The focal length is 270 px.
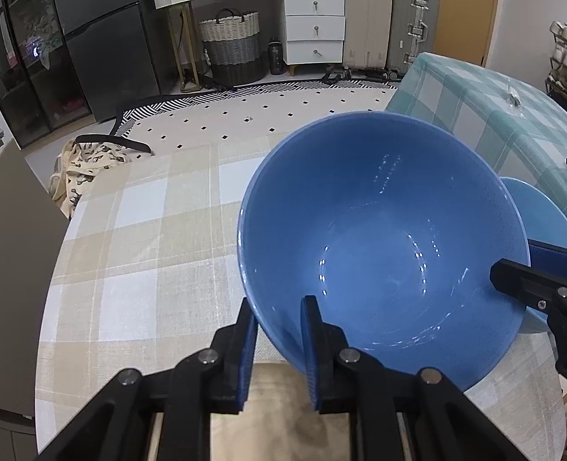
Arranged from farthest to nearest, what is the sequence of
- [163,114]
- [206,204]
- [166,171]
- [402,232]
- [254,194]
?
[163,114] > [166,171] > [206,204] > [402,232] > [254,194]

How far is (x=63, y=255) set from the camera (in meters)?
0.274

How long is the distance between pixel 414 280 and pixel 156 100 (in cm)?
161.3

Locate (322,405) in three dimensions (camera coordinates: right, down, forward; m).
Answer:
(0.012, 0.051, 0.065)

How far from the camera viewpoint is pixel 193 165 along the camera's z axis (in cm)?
36.4

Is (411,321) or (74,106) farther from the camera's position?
(74,106)

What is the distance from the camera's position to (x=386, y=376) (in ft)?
0.214

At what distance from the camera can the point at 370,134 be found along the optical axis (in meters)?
0.166

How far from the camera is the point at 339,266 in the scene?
18.3cm

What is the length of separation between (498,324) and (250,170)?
32.1 centimetres

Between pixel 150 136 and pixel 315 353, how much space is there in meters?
1.310

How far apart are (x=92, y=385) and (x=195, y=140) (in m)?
1.028

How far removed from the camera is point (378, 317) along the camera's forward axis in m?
0.168

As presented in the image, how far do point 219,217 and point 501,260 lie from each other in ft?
0.900

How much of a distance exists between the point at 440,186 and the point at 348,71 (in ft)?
5.233

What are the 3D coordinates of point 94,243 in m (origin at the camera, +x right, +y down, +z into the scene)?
(-0.247, 0.017, 0.285)

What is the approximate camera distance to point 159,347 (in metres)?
0.210

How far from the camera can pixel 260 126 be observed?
1.074 meters

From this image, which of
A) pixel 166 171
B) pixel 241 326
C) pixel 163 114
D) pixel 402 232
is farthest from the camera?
pixel 163 114

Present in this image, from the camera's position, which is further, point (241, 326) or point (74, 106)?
point (74, 106)

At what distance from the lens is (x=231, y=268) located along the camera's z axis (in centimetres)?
26.0

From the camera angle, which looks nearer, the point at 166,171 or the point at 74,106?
the point at 166,171

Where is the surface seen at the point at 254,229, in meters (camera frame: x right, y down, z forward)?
(-0.014, -0.001, 0.134)
